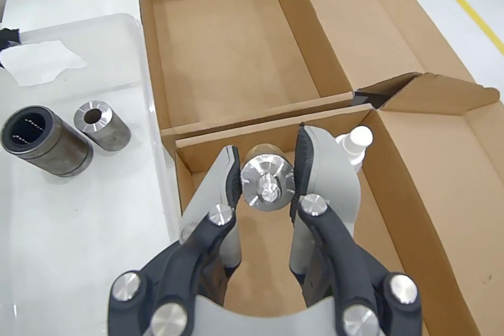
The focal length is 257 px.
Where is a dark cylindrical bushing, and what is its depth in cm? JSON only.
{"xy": [45, 140], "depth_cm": 22.4}
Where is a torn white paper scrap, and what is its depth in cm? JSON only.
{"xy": [39, 63], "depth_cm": 26.2}
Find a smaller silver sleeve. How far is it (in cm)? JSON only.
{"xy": [101, 125], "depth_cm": 25.7}
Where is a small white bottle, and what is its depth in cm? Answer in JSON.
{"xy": [357, 140], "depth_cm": 17.5}
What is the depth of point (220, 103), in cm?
33.5
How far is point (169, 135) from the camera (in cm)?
24.0
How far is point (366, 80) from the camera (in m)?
0.303
